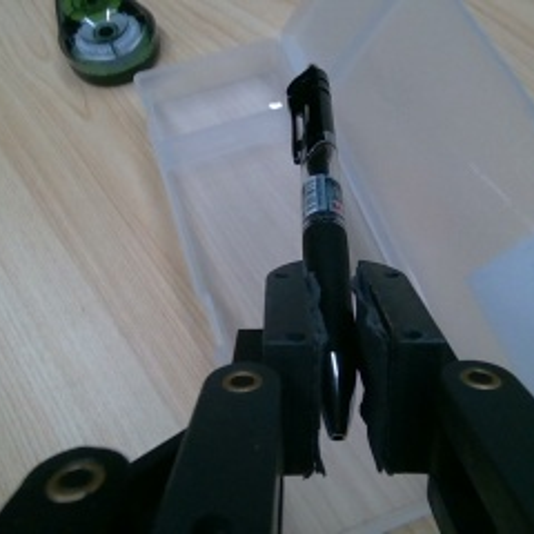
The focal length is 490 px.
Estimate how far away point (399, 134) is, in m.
0.235
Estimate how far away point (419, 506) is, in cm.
16.9
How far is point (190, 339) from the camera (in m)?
0.195
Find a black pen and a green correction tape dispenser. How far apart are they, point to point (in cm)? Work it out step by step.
Black pen: pixel (341, 337), depth ≈ 9.5 cm
Green correction tape dispenser: pixel (107, 38), depth ≈ 24.1 cm
Difference across the image ≈ 16.4 cm
Depth difference = 24.1 - 9.5 = 14.6 cm
Distance = √(difference across the image² + depth difference²) = √(16.4² + 14.6²) = 22.0 cm
